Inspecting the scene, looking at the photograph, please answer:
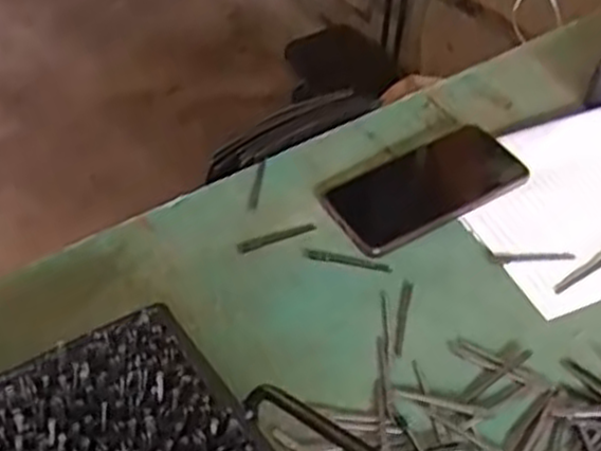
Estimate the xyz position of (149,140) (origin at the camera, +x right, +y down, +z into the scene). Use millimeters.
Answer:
(-310, -175, 1642)

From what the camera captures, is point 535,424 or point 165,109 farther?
point 165,109

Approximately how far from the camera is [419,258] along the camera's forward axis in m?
0.62

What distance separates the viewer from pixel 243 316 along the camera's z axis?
0.58 meters

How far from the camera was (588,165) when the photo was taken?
27.47 inches

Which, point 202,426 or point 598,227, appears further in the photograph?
point 598,227

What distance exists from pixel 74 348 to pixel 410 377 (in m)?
0.23

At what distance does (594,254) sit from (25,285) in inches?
16.97

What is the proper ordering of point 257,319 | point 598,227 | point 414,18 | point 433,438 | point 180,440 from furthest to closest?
point 414,18 > point 598,227 > point 257,319 > point 433,438 > point 180,440

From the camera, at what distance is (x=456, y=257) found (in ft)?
2.06

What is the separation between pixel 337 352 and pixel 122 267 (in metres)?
0.17

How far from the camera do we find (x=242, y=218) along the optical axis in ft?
2.12

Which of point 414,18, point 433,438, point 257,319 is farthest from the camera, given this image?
point 414,18

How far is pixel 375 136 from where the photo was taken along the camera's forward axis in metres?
0.72

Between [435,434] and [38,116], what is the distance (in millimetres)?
1279

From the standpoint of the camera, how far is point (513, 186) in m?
0.67

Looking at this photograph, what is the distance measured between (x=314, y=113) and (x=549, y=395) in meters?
0.32

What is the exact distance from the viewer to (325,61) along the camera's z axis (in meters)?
1.62

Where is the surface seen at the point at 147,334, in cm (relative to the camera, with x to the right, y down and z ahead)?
(-8.8, 6.2, 46.0)

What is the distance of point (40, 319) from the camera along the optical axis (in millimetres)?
572

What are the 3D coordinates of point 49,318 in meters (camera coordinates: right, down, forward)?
(-0.181, 0.067, 0.574)

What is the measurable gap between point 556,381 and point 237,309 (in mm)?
225
